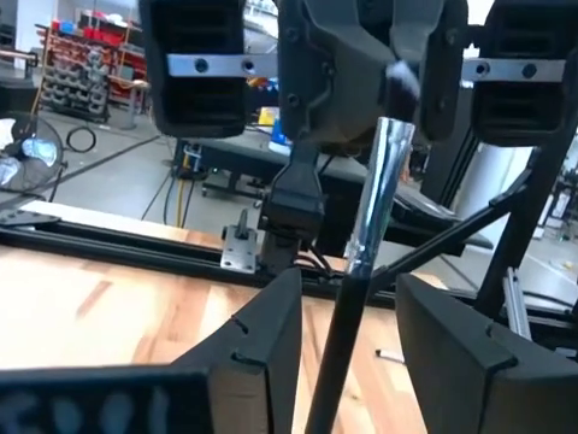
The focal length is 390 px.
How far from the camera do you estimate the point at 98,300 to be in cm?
45.2

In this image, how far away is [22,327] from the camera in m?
0.384

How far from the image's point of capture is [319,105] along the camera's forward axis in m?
0.148

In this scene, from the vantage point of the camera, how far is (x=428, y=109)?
155 millimetres

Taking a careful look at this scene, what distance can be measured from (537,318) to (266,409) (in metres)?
0.745

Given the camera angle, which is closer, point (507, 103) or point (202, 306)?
point (507, 103)

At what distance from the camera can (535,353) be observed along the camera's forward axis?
0.060 meters

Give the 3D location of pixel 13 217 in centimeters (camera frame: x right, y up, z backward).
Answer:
(-37.0, -0.1, -55.2)

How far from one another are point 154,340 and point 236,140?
1.856 feet

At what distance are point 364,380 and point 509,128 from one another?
0.332 m

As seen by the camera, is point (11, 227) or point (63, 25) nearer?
point (11, 227)

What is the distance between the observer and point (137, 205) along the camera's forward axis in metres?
3.031

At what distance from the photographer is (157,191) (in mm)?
3489

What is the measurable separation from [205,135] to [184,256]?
43.4 centimetres

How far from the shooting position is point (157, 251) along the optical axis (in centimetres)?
55.8

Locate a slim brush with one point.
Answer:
(352,277)

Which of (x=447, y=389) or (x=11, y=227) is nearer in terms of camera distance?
(x=447, y=389)

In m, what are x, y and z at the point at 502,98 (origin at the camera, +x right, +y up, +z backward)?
(0.099, 0.055, -0.173)
